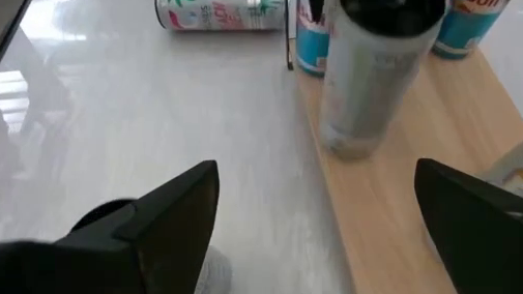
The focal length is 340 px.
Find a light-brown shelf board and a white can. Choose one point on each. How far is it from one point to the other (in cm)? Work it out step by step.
Light-brown shelf board: at (458, 124), depth: about 31.2 cm
White can: at (384, 30), depth: about 17.2 cm
Difference in the image plane: about 12.0 cm
Depth difference = 31.2 - 17.2 = 14.0 cm
Straight-line distance = sqrt(difference in the image plane^2 + depth difference^2) = sqrt(12.0^2 + 14.0^2) = 18.4 cm
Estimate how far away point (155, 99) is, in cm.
38.7
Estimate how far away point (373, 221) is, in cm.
27.1
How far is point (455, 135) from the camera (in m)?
0.307
